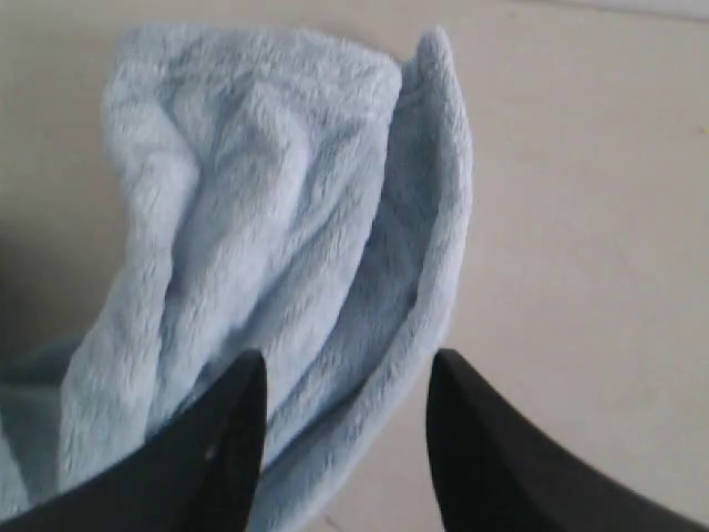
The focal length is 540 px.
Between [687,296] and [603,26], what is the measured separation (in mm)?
124

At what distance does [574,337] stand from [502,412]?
0.449ft

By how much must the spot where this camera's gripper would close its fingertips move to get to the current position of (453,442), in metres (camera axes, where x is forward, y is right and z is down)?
(-0.024, 0.018, 0.003)

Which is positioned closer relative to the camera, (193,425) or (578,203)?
(193,425)

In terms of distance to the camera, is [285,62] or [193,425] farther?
[285,62]

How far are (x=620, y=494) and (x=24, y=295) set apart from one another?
259 mm

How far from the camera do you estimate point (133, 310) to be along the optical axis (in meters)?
0.17

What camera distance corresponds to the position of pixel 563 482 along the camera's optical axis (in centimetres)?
7.0

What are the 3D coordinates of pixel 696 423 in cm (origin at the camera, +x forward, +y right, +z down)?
(19.7, 12.3, 6.5)

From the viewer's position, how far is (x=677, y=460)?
0.19 metres

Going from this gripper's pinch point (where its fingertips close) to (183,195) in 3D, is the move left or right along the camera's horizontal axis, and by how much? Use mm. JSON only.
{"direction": "left", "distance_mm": 60}

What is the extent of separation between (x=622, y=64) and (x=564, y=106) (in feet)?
0.10

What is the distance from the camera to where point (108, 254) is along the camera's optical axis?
9.89 inches

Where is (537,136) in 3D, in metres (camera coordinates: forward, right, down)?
(0.237, 0.080, -0.046)

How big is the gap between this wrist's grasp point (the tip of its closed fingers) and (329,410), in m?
0.10

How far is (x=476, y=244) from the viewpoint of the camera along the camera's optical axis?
0.23 meters

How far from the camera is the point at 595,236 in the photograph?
0.726 feet

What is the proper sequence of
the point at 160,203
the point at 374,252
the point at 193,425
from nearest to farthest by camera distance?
1. the point at 193,425
2. the point at 160,203
3. the point at 374,252

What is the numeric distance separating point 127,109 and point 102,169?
0.07 metres

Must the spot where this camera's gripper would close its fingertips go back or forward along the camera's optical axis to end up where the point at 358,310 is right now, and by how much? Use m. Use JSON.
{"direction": "forward", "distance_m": 0.099}

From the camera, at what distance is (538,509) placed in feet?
0.21

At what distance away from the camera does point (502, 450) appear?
0.08 meters

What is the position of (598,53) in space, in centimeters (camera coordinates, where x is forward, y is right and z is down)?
(24.3, 10.8, -8.3)

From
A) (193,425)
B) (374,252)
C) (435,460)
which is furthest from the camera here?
(374,252)

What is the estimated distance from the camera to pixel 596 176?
228 millimetres

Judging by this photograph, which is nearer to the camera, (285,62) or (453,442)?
(453,442)

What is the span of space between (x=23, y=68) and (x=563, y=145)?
27.0 centimetres
